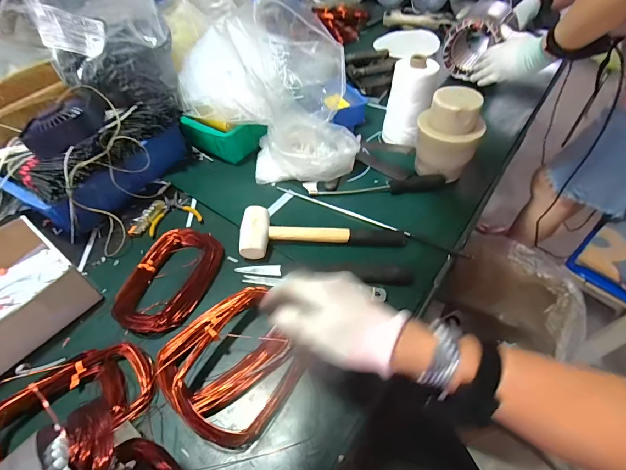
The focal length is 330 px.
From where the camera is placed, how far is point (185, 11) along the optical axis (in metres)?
0.739

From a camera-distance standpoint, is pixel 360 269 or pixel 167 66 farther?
pixel 167 66

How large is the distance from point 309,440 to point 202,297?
0.246 m

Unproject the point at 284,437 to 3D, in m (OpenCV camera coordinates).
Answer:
(-0.032, 0.228, 0.373)

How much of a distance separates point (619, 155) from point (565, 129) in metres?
0.567

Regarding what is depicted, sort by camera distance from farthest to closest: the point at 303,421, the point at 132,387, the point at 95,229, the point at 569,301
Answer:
the point at 569,301, the point at 95,229, the point at 132,387, the point at 303,421

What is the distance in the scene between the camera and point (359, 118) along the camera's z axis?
76.2cm

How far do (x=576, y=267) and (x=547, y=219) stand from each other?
0.172 m

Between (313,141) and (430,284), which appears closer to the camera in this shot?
(430,284)

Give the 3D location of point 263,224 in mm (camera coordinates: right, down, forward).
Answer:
(-78, -17, 527)

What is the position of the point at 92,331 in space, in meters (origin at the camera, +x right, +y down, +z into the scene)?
(-0.309, 0.135, 0.465)

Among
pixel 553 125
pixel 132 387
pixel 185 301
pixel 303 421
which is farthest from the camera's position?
pixel 553 125

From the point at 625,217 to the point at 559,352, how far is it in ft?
1.784

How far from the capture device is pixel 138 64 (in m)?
0.621

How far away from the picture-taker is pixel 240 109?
1.998 ft

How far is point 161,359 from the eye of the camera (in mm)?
413

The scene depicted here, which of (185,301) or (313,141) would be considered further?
(313,141)

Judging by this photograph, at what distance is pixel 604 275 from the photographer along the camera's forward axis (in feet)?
2.873

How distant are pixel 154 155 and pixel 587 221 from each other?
148.4 centimetres

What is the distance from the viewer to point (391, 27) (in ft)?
3.914

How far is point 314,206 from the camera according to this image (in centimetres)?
60.7

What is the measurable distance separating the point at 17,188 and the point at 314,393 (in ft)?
1.954

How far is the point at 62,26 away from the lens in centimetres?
56.0
